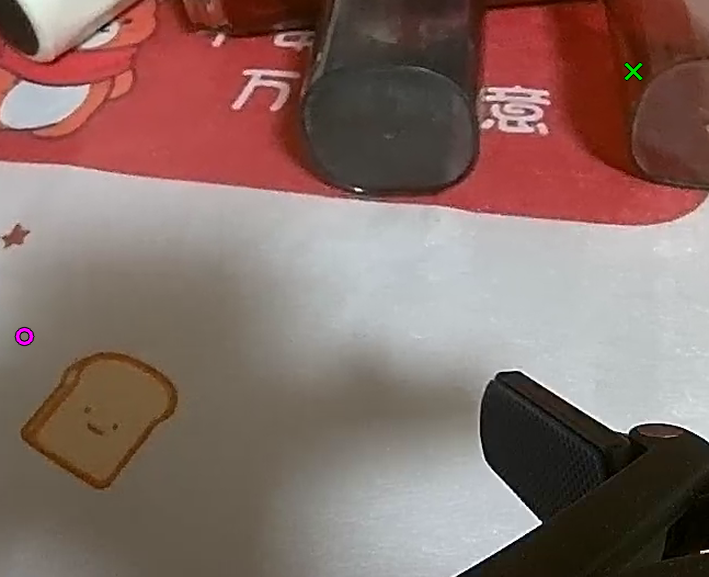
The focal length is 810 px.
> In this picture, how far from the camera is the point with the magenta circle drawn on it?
0.275 m
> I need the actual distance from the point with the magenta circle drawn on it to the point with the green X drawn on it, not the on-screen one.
0.235 m
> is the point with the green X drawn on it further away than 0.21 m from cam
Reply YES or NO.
YES
